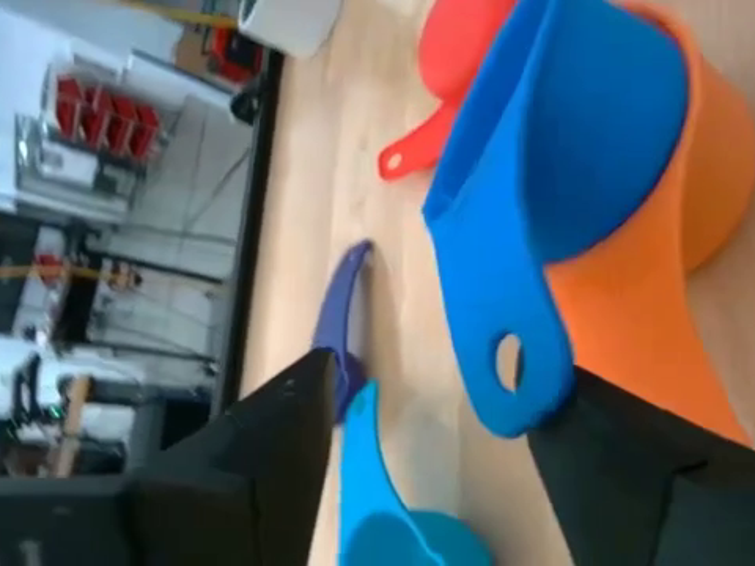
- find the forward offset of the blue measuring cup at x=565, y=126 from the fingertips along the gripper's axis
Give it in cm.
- 3.5 cm ahead.
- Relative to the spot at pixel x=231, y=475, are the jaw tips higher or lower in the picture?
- The jaw tips are higher in the picture.
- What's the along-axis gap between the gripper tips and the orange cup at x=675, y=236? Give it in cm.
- The orange cup at x=675, y=236: 2.5 cm.
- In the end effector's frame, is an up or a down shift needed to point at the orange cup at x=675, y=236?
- For pointing at the orange cup at x=675, y=236, the required vertical shift in the gripper's frame is up.
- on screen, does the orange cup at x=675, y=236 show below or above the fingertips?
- The orange cup at x=675, y=236 appears above the fingertips in the camera image.
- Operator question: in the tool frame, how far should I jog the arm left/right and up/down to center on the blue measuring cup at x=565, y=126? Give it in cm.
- It's 3.5 cm to the right and 5.0 cm up.
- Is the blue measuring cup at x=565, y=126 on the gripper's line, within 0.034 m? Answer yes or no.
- no
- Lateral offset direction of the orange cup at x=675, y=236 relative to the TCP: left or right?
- Pretty sure it's right.
